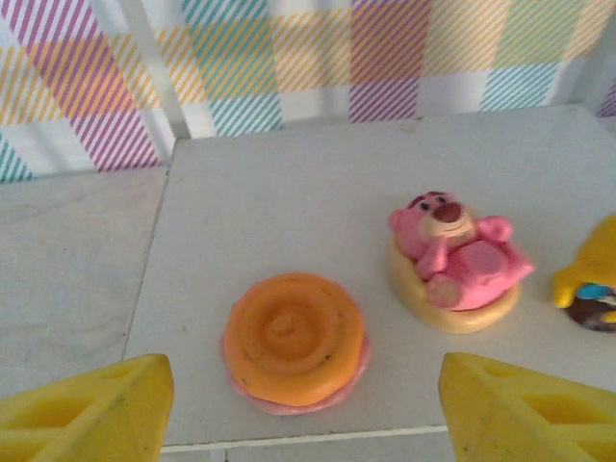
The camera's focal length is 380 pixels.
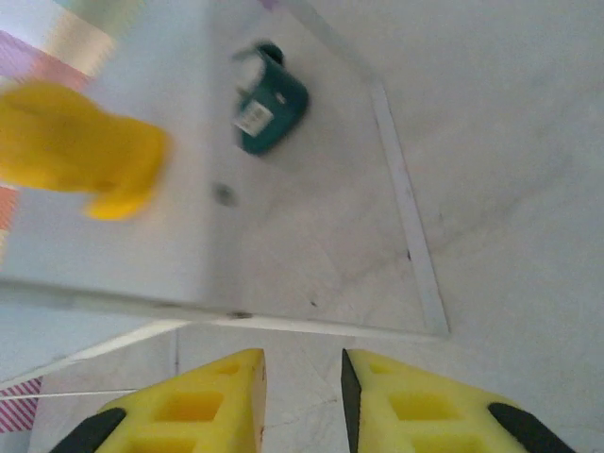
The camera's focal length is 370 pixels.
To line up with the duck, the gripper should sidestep left.
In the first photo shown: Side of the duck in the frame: right.
